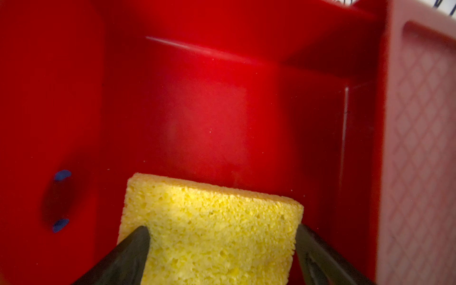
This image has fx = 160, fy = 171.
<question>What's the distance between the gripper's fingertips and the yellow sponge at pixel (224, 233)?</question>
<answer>About 0.1cm.</answer>
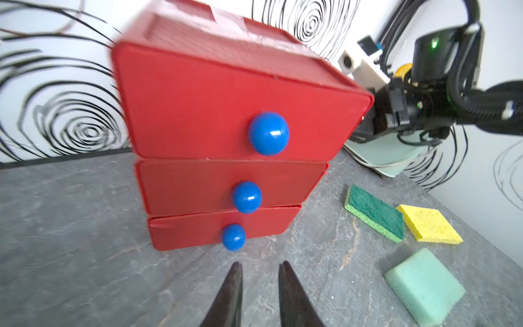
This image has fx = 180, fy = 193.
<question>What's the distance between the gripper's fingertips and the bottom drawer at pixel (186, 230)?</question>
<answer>About 14.9cm.</answer>
